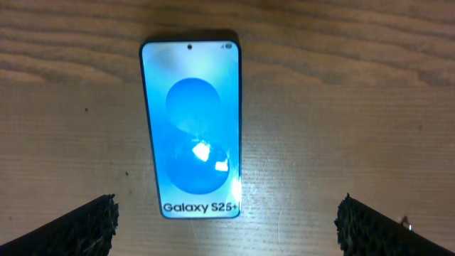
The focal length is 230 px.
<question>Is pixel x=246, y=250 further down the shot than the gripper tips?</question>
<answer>yes</answer>
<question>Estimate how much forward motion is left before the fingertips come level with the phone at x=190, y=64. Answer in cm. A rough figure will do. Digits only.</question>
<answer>10</answer>
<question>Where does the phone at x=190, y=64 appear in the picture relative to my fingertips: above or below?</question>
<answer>above</answer>
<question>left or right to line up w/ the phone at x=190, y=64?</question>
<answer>left</answer>
